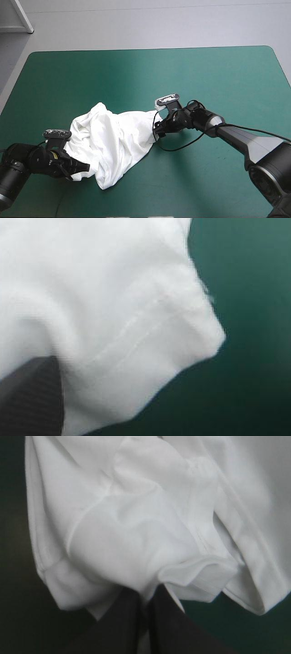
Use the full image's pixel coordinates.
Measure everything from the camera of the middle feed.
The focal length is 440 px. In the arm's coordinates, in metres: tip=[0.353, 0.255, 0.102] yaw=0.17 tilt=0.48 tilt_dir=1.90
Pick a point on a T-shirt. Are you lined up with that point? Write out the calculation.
T-shirt: pixel (77, 273)
Where the gripper would land: (209, 381)
Offset right in the picture ≈ -0.036 m
Offset up in the picture ≈ 0.031 m
Picture right, in the arm's axes = (cos(yaw), sin(yaw)) = (cos(0.17), sin(0.17)) = (0.986, 0.169)
Picture up, in the arm's axes = (-sin(yaw), cos(yaw)) = (-0.169, 0.986)
Move = offset right × picture right + offset up × picture up = -0.036 × (0.986, 0.169) + 0.031 × (-0.169, 0.986) = (-0.041, 0.024) m
Goal = tip + move = (0.353, 0.255) + (-0.041, 0.024) = (0.312, 0.279) m
Distance to move = √((-0.041)² + 0.024²) = 0.048 m
Lined up (within 0.02 m)? 0.048 ≥ 0.02, so no
